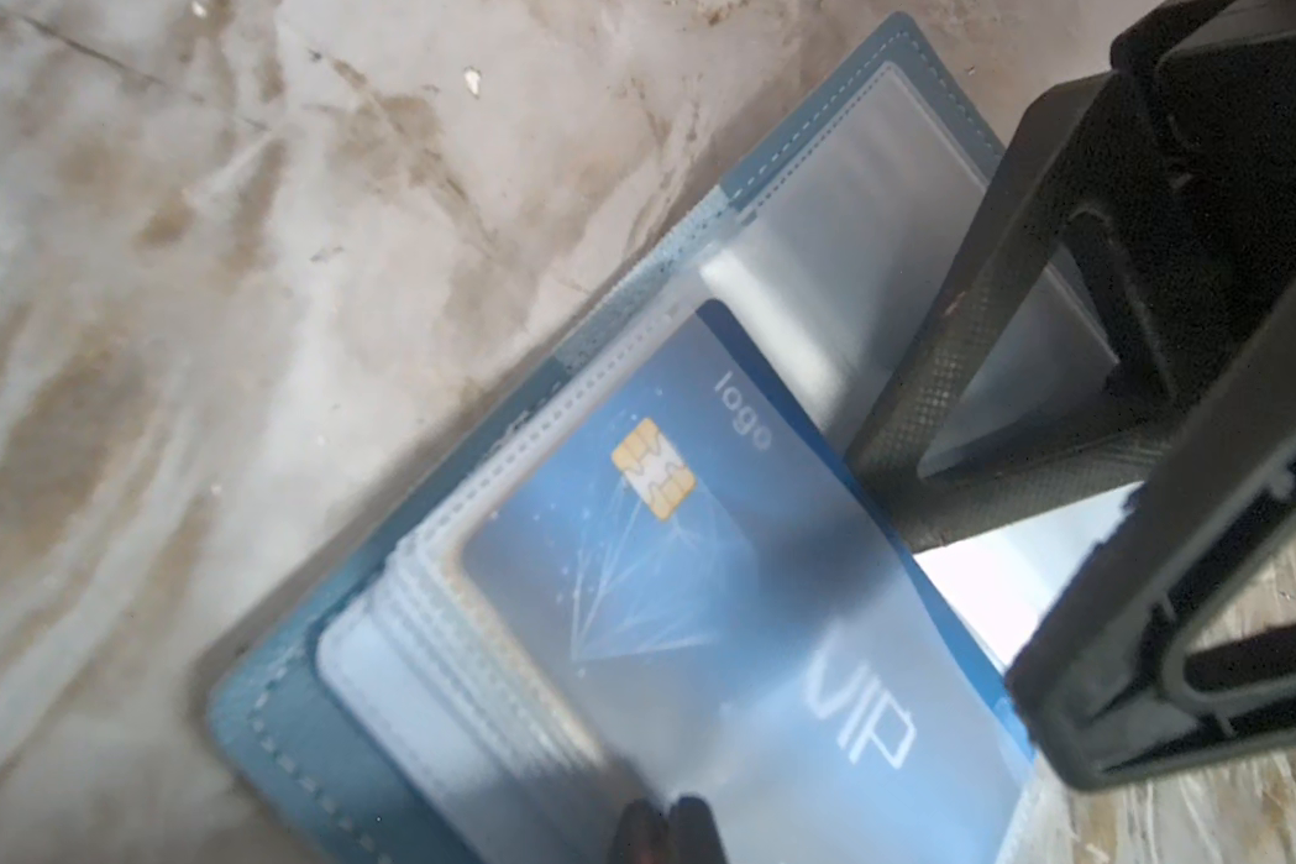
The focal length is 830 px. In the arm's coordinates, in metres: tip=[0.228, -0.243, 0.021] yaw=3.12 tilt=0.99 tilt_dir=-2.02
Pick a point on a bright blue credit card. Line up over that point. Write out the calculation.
Bright blue credit card: at (712, 606)
Spot straight below the gripper: (623, 838)
Error right in the picture ≈ 0.005 m
Error up in the picture ≈ 0.025 m
Picture right, in the arm's axes = (cos(yaw), sin(yaw)) = (cos(3.12), sin(3.12)) = (-1.000, 0.022)
Picture up, in the arm's axes = (-sin(yaw), cos(yaw)) = (-0.022, -1.000)
Move = error right · picture right + error up · picture up = 0.005 · (-1.000, 0.022) + 0.025 · (-0.022, -1.000) = (-0.006, -0.025) m
Target = tip + move = (0.228, -0.243) + (-0.006, -0.025) = (0.222, -0.268) m
Distance to move = √((-0.006)² + (-0.025)²) = 0.026 m
Lined up already (within 0.02 m)? 0.026 ≥ 0.02, so no
